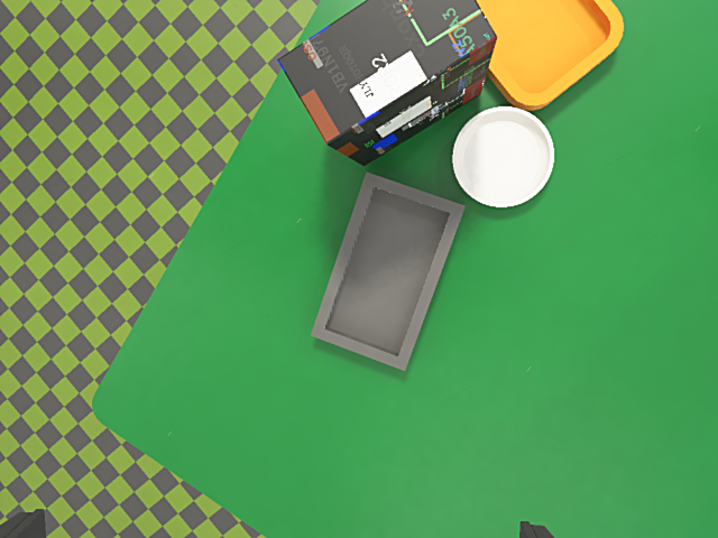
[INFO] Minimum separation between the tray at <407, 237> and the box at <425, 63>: 0.005 metres
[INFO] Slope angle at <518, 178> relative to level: 0°
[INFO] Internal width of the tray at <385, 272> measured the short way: 0.048 metres
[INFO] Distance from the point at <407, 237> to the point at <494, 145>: 0.074 metres
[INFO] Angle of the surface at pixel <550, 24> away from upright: 90°
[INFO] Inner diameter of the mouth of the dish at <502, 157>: 0.053 metres
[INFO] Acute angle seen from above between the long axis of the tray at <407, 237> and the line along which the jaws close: 71°
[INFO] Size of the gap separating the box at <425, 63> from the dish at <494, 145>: 0.010 metres
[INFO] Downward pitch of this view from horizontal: 80°
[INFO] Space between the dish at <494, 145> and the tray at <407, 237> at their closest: 0.006 metres
